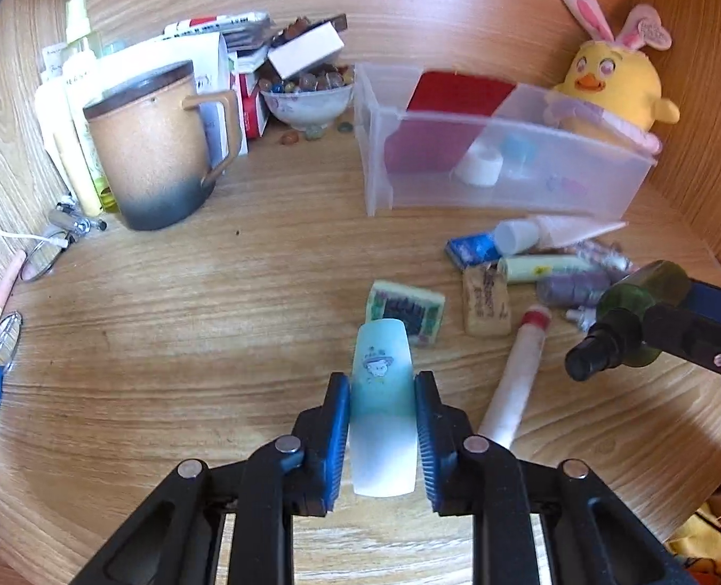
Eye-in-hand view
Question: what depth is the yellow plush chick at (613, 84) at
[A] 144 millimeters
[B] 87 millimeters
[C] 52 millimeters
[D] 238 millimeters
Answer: [D] 238 millimeters

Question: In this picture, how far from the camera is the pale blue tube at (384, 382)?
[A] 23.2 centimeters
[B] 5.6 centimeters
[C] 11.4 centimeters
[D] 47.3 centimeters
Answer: [C] 11.4 centimeters

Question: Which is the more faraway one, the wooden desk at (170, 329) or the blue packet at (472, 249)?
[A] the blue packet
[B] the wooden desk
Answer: [A] the blue packet

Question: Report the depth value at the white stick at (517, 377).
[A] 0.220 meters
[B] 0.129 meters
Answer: [B] 0.129 meters

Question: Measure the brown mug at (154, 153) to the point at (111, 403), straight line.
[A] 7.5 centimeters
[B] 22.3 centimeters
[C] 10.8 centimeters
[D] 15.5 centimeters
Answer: [D] 15.5 centimeters

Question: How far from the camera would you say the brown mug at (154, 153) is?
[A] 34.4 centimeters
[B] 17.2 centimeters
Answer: [B] 17.2 centimeters

